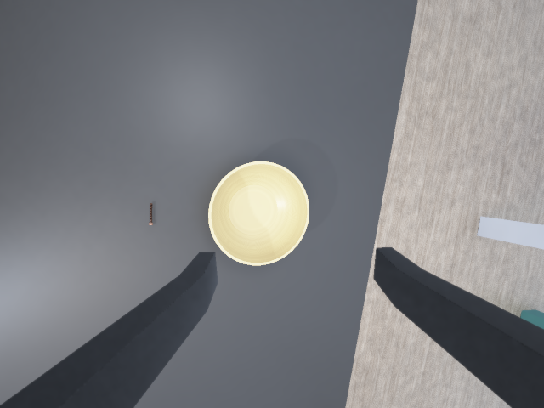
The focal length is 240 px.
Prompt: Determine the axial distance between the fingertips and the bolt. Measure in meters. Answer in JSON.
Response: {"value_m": 0.164}

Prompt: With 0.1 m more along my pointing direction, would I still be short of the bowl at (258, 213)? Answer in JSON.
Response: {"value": true}

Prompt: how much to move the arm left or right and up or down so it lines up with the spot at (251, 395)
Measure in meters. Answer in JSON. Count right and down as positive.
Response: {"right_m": -0.040, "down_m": 0.297}

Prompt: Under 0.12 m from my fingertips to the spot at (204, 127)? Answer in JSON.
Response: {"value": false}

